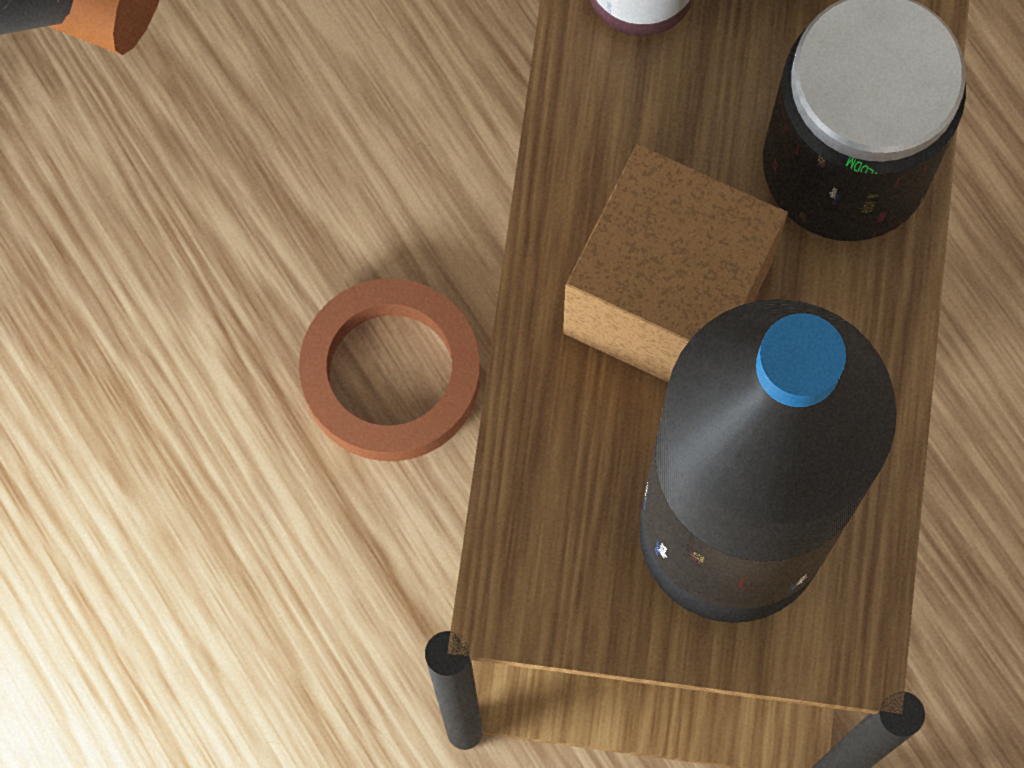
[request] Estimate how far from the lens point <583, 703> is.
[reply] 4.7ft.
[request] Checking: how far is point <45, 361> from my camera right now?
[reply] 4.9ft.
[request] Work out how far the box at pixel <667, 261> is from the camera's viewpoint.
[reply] 3.6ft.
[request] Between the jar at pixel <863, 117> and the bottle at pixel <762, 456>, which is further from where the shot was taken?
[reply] The jar.
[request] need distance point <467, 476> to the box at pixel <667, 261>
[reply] 1.3ft.
